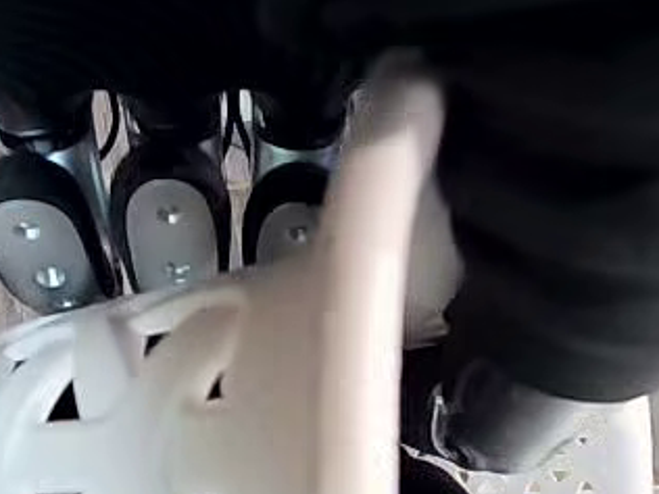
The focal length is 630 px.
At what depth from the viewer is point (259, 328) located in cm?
6.0

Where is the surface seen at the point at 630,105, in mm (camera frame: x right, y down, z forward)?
(21, -10, 53)

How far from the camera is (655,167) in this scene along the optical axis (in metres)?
0.056

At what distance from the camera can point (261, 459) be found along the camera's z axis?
5.4 cm

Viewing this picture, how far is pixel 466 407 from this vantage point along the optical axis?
0.086 meters

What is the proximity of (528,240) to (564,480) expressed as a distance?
17.7cm

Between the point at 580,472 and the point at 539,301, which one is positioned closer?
the point at 539,301

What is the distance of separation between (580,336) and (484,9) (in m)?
0.034

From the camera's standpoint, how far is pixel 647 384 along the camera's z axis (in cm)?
7.3

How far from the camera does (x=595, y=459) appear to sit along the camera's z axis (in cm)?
21.1

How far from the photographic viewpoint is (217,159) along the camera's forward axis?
0.324ft

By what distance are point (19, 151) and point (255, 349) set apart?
0.179 feet

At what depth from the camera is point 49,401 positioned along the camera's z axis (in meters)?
0.073

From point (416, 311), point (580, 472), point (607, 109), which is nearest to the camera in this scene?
point (607, 109)

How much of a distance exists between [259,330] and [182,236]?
0.047m

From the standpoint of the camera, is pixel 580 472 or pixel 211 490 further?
pixel 580 472

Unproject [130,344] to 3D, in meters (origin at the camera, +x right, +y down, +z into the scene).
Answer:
(-0.023, 0.011, 0.070)

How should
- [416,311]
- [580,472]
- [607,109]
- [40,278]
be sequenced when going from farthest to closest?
[580,472] > [40,278] > [416,311] > [607,109]

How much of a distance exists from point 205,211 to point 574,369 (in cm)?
5.7

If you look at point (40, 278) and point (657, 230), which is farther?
point (40, 278)

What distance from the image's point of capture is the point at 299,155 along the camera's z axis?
9.8 centimetres

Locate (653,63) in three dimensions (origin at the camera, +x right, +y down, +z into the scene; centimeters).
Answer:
(2.2, -1.2, 5.1)
